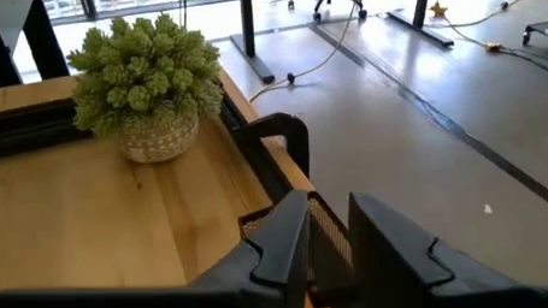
lens-to-point at (137,149) distance: 41 cm
spatial distance the point at (546,282) to the point at (347,160): 86 cm
camera depth of the point at (249,47): 257 cm
larger camera distance the point at (546,282) or the point at (447,208): the point at (447,208)
the point at (402,13) z distance from camera: 319 cm
Euclidean distance the point at (402,13) to the point at (340,187): 220 cm
estimated 3D distance, the point at (447,208) to the point at (137,149): 139 cm
